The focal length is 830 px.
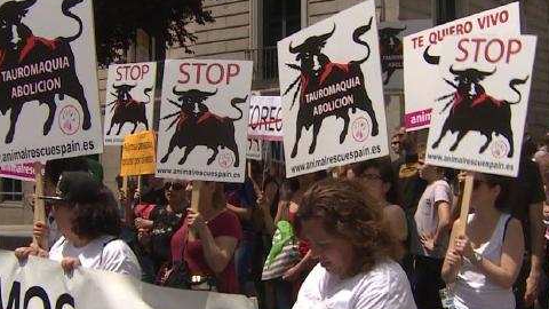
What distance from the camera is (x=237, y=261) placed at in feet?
24.6

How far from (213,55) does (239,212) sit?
15.2 meters

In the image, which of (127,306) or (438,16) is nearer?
(127,306)

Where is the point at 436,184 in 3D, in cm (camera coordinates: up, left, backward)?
(-24, -127, -648)

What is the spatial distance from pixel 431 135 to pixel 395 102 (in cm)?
1437

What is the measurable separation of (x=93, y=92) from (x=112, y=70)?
4.38m

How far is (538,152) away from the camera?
8893 mm

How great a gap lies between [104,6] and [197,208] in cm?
1255

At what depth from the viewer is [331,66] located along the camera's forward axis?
5162mm

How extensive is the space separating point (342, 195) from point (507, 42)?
190cm

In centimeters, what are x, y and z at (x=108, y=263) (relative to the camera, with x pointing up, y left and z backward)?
(-46, 70, -352)

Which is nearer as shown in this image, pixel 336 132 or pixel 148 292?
pixel 148 292

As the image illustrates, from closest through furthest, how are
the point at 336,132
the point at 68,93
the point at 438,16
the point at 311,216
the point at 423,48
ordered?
1. the point at 311,216
2. the point at 68,93
3. the point at 336,132
4. the point at 423,48
5. the point at 438,16

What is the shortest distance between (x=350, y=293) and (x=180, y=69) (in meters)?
3.19

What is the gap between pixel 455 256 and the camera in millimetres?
3830

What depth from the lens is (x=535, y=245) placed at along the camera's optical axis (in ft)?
17.3

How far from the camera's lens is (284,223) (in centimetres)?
614

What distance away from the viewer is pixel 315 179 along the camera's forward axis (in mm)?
6614

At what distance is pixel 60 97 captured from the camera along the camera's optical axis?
13.6 ft

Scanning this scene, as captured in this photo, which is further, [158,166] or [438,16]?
[438,16]

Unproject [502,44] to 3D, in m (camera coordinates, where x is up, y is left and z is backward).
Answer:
(0.57, -1.18, -4.23)

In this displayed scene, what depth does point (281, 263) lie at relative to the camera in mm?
6013

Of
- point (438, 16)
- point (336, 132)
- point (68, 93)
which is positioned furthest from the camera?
point (438, 16)
